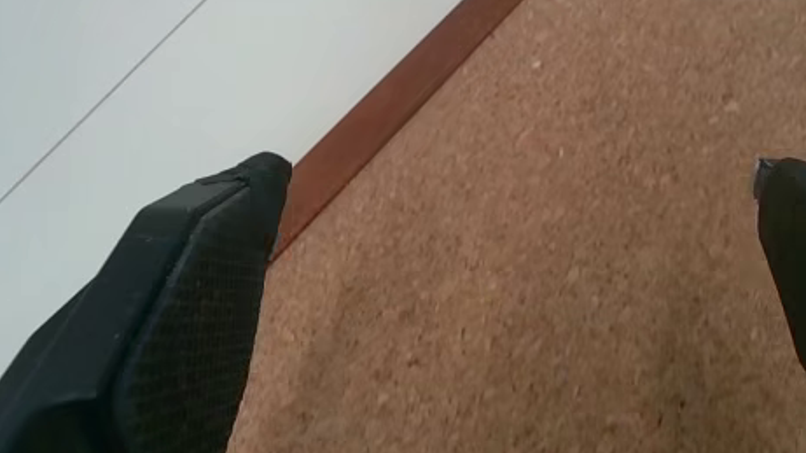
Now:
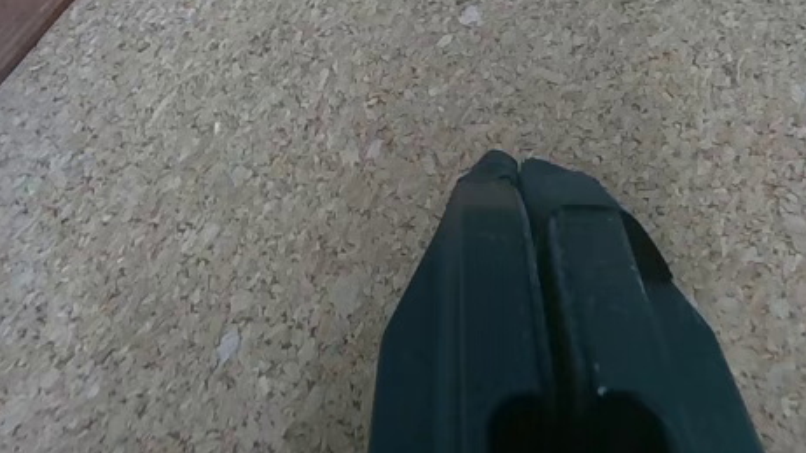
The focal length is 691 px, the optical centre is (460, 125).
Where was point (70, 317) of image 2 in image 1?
[476, 245]
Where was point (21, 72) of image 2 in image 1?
[433, 102]
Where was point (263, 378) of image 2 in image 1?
[595, 296]
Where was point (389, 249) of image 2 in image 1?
[674, 238]
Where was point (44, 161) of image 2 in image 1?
[453, 156]
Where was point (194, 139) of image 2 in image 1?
[547, 157]
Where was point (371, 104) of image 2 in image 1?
[663, 152]
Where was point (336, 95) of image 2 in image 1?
[640, 143]
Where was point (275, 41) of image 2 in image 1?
[598, 105]
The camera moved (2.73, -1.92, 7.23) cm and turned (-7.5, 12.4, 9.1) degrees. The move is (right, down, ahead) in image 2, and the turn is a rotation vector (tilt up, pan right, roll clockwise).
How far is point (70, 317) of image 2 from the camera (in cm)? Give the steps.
Same point in image 1: (476, 245)
Lens distortion: small
With the camera's turn undone = (476, 245) rotated by (7.5, -12.4, -9.1) degrees = (338, 162)
Disparity in x = 338 - 70 = 268 px
Pixels from centre = 338 - 460 = -122 px
Depth = (focal length * move right - pixels from centre * move ahead) / disparity = (691 * 2.73 - (-122) * 7.23) / 268 = (1886.43 - (-882.06)) / 268 = 2768.49 / 268 = 10.3 cm
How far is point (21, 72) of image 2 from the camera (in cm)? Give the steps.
Same point in image 1: (433, 102)
Lens distortion: small
With the camera's turn undone = (433, 102) rotated by (7.5, -12.4, -9.1) degrees = (268, 25)
Disparity in x = 268 - 21 = 247 px
Pixels from centre = 268 - 460 = -192 px
Depth = (focal length * move right - pixels from centre * move ahead) / disparity = (691 * 2.73 - (-192) * 7.23) / 247 = (1886.43 - (-1388.16)) / 247 = 3274.59 / 247 = 13.3 cm
